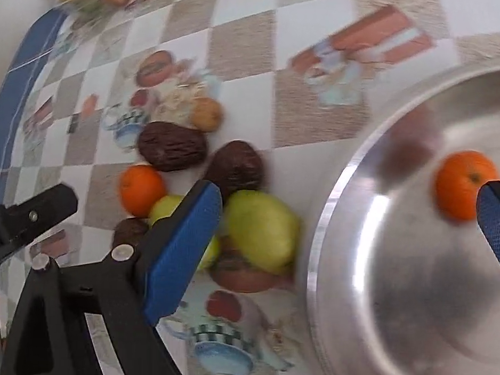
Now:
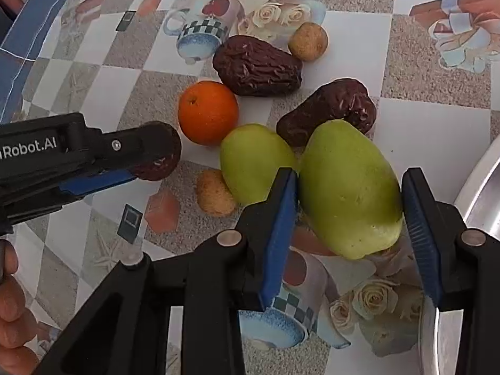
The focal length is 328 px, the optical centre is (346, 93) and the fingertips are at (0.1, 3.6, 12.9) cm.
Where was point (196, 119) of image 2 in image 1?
[132, 199]
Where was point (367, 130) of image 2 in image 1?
[258, 181]
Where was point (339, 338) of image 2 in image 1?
[282, 362]
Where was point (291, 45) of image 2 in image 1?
[192, 121]
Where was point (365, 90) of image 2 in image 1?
[249, 147]
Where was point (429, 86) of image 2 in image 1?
[312, 128]
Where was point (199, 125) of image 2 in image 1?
[135, 204]
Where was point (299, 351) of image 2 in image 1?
out of view
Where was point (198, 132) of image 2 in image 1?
[136, 209]
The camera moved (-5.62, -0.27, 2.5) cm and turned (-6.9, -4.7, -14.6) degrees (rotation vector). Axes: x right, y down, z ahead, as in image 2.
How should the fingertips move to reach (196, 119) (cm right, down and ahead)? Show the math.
Match in image 1: (132, 199)
Lens distortion: too large to triangulate
Depth by eye ≈ 17.1 cm
Right of the camera ≈ -8.5 cm
Down from the camera ≈ 1.5 cm
From the fingertips = (right, down, depth) − fingertips = (-8.5, 1.5, 17.1) − (0.1, 3.6, 12.9) = (-8.6, -2.1, 4.2) cm
Between the fingers? no
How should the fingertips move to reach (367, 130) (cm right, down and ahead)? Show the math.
Match in image 1: (258, 181)
Lens distortion: small
Without the rotation = (258, 181) rotated by (6.9, 4.7, 14.6) degrees = (274, 118)
Disparity in x = 274 − 367 = -93 px
Pixels from centre = 274 − 346 = -72 px
Depth = (focal length × move right − pixels from centre × move ahead) / disparity = (328 × (-5.62) − (-72) × 2.5) / (-93) = (-1843.36 − (-180)) / (-93) = -1663.36 / (-93) = 17.9 cm
Right of the camera = (x − centre x) × depth / focal length = (367 − 346) × 17.9 / 328 = 1.1 cm
Down from the camera = (y − centre y) × depth / focal length = (130 − 93) × 17.9 / 328 = 2.0 cm
From the fingertips = (right, down, depth) − fingertips = (1.1, 2.0, 17.9) − (0.1, 3.6, 12.9) = (1.0, -1.6, 5.0) cm
Between the fingers? no
